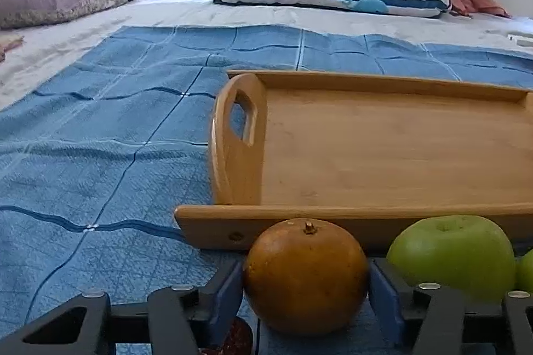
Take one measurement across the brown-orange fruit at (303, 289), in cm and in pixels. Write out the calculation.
Physical size ~ 4.4 cm
Opposite edges: (300, 336), (310, 219)
Size in the image = sqrt((310 - 300)**2 + (336 - 219)**2) = 117 px
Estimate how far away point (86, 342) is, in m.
0.069
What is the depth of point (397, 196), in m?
0.260
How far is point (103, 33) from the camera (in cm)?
75.0
